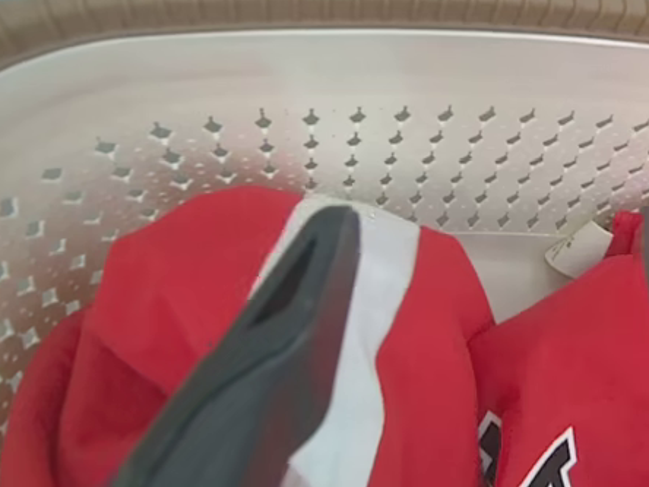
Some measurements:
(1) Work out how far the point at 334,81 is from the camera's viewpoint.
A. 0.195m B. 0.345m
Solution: A
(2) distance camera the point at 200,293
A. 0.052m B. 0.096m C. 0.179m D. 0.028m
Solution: C
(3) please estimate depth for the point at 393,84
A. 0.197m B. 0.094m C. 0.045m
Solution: A
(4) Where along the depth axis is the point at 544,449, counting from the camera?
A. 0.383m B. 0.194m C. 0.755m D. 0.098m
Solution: B
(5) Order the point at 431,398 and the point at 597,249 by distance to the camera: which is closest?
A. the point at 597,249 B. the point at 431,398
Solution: B
